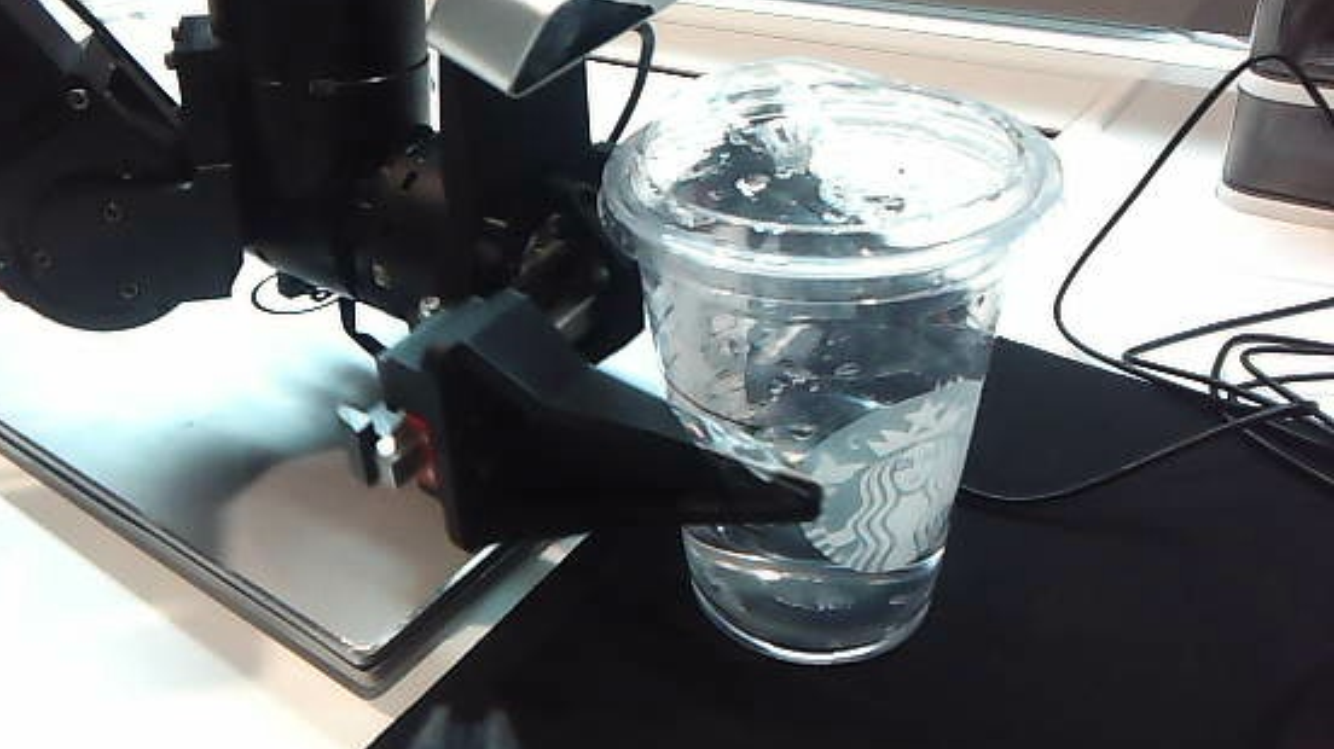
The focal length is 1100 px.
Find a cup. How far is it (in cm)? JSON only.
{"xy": [820, 218], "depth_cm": 20.8}
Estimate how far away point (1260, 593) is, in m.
0.276
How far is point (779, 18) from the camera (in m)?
0.747
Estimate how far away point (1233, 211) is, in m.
0.464
